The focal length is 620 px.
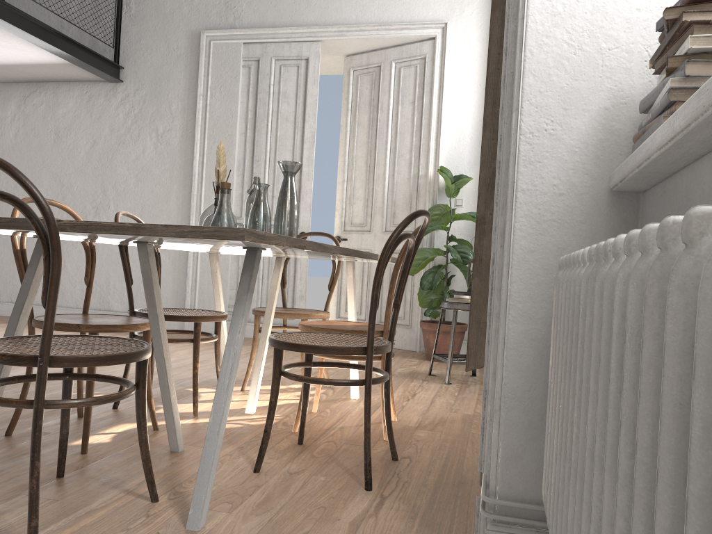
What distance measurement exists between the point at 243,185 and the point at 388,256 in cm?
422

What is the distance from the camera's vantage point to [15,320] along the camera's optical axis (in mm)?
1945

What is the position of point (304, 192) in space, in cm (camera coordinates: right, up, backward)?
(-48, 75, -578)

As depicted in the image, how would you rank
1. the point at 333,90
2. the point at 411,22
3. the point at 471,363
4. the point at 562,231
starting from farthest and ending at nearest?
the point at 333,90 > the point at 411,22 > the point at 471,363 > the point at 562,231

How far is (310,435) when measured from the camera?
8.43 ft

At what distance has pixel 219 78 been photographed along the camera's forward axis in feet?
19.6

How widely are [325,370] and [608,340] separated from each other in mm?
3067

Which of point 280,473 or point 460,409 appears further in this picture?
point 460,409

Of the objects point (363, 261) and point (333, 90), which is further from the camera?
point (333, 90)

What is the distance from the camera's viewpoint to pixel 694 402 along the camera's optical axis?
33 cm

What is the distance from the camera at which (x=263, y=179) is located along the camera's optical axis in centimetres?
588

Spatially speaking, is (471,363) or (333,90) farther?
(333,90)

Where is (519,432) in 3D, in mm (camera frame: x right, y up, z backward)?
(374, -367, -1416)

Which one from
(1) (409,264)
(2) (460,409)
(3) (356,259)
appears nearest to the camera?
(1) (409,264)

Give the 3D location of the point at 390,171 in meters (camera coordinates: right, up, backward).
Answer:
(0.32, 0.94, -5.77)

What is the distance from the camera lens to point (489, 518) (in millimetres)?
1445

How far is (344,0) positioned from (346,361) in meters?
3.35

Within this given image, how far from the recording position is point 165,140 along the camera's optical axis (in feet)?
20.0

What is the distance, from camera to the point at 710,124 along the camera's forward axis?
0.78 metres

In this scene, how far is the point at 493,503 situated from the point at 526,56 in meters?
1.03

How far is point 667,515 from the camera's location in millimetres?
380

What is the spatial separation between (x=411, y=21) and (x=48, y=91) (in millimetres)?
3828

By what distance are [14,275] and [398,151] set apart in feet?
13.9
